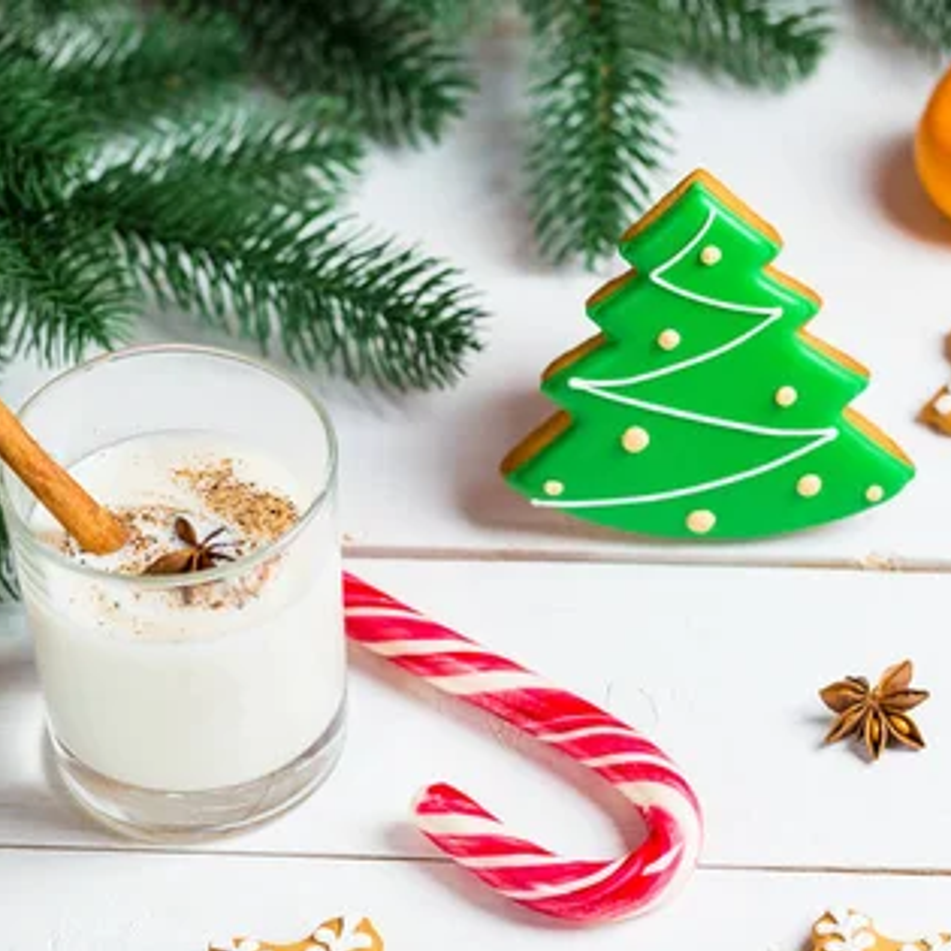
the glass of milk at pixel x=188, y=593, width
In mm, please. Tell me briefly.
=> Probably around 74 mm.
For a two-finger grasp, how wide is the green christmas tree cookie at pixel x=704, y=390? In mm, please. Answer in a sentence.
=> I'd put it at 90 mm.
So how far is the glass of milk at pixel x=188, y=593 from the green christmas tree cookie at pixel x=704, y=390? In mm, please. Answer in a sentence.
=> The distance is about 163 mm.
